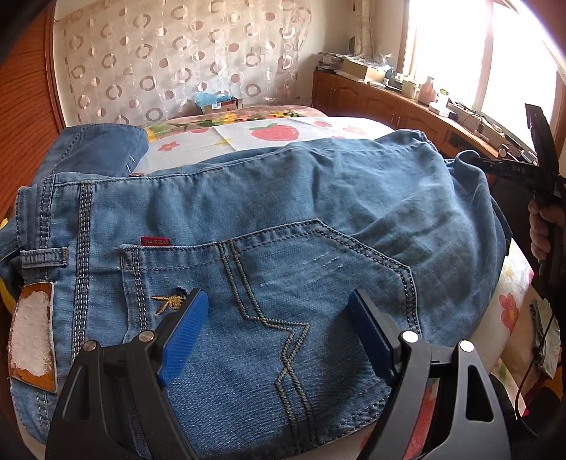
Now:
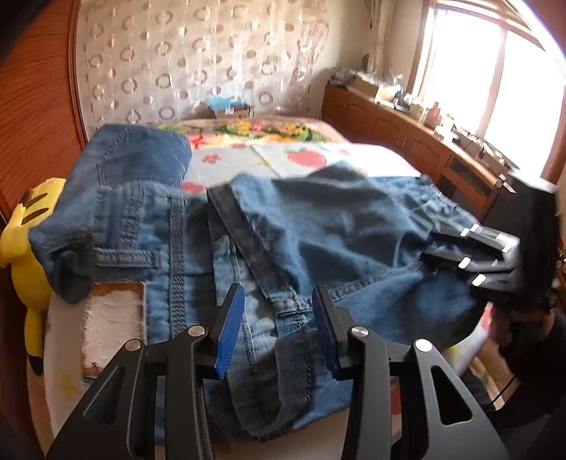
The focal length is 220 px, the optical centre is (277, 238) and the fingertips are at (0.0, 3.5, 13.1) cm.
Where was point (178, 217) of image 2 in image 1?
[86, 206]
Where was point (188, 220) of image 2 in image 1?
[98, 208]
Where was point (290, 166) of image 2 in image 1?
[253, 142]
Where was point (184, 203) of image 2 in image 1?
[95, 189]
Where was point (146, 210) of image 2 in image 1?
[56, 203]
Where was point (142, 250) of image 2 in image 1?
[52, 248]
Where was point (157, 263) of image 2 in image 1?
[65, 260]
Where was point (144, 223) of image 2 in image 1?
[55, 218]
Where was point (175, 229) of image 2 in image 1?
[83, 220]
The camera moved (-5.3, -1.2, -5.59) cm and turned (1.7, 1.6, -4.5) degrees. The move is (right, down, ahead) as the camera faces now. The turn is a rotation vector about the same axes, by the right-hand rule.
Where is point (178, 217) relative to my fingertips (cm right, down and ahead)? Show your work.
In image 1: (86, 206)
Lens distortion: too large to triangulate
Estimated depth ≈ 16.1 cm
Right of the camera ≈ -7.9 cm
Down from the camera ≈ -1.6 cm
From the fingertips = (right, down, depth) - fingertips = (-7.9, -1.6, 16.1) - (0.0, 3.5, 13.1) = (-7.9, -5.1, 3.0) cm
Would closing now pinch that exact spot? no
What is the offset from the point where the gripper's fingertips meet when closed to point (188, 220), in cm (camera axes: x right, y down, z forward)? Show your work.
In image 1: (98, 208)
Lens distortion: too large to triangulate
Estimated depth ≈ 16.6 cm
Right of the camera ≈ -7.2 cm
Down from the camera ≈ -1.5 cm
From the fingertips = (right, down, depth) - fingertips = (-7.2, -1.5, 16.6) - (0.0, 3.5, 13.1) = (-7.2, -5.0, 3.5) cm
Would closing now pinch that exact spot? no
